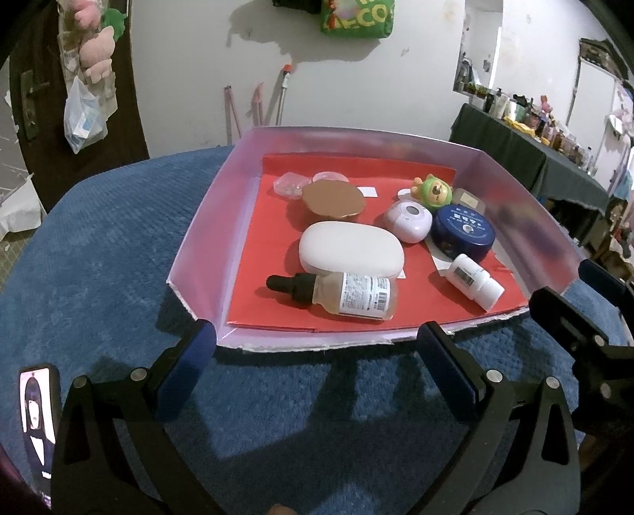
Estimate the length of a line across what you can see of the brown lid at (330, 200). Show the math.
Actual span ≈ 5.9 cm
Opposite edges: (302, 200), (364, 200)
Span in pixels = 364 − 302 = 62 px
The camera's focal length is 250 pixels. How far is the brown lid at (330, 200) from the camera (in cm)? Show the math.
Depth = focal length × actual span ÷ span in pixels = 250 × 5.9 ÷ 62 = 23.8 cm
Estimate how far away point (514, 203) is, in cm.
21.5
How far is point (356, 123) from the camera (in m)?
1.156
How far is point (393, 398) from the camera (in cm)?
12.5
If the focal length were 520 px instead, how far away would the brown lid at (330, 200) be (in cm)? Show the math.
Depth = focal length × actual span ÷ span in pixels = 520 × 5.9 ÷ 62 = 49.5 cm
